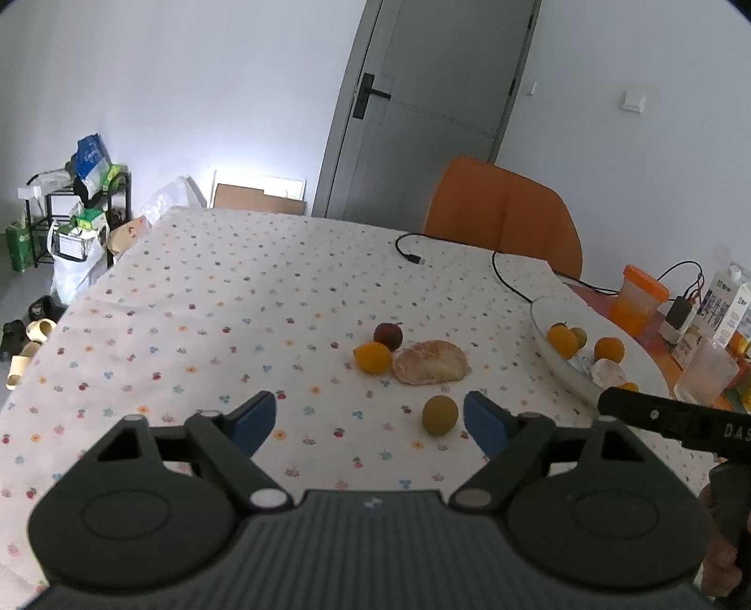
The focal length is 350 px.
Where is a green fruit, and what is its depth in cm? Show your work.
Location: (440, 415)
Opposite edges: (430, 435), (448, 397)
Span in pixels = √((448 - 430)² + (435 - 397)²) = 42 px
True span ≈ 2.9 cm
Depth = focal length × true span / span in pixels = 350 × 2.9 / 42 = 24.2 cm
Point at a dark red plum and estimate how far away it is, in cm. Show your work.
Location: (388, 334)
Opposite edges: (376, 327), (402, 342)
Span in pixels = √((402 - 376)² + (342 - 327)²) = 30 px
True span ≈ 2.6 cm
Depth = focal length × true span / span in pixels = 350 × 2.6 / 30 = 30.3 cm
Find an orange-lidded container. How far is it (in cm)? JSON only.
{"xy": [638, 300], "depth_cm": 47.8}
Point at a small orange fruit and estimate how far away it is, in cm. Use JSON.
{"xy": [372, 357], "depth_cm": 26.5}
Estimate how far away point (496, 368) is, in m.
0.315
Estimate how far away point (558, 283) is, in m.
0.597
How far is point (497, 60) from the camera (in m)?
1.392
